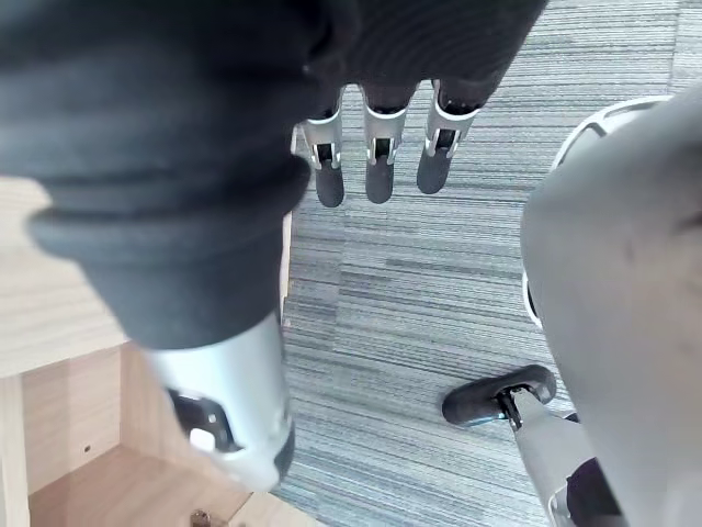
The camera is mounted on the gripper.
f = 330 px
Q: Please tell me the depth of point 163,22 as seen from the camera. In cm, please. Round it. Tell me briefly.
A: The depth of point 163,22 is 4 cm.
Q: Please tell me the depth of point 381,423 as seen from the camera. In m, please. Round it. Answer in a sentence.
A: From where the picture was taken, point 381,423 is about 0.65 m away.
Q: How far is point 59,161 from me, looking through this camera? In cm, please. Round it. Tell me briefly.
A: Point 59,161 appears at a camera distance of 4 cm.
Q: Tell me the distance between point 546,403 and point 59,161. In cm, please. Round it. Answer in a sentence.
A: Measured in 3D, the distance from point 546,403 to point 59,161 is 67 cm.
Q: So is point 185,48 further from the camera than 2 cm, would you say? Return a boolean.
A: True
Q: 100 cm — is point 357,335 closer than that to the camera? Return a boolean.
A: True
